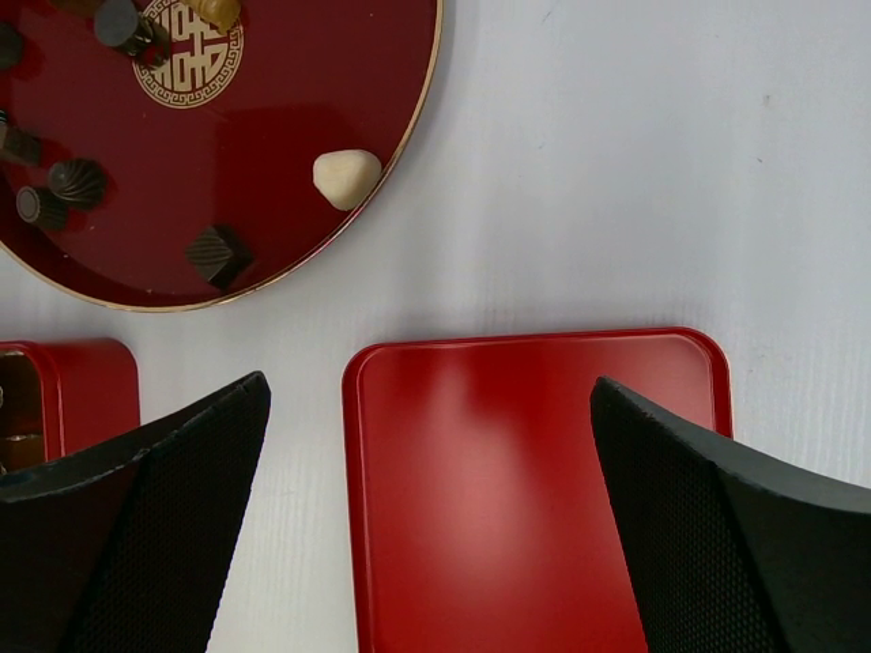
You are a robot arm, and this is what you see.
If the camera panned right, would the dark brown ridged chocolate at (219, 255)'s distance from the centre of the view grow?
yes

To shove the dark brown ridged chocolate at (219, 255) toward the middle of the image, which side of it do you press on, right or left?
left

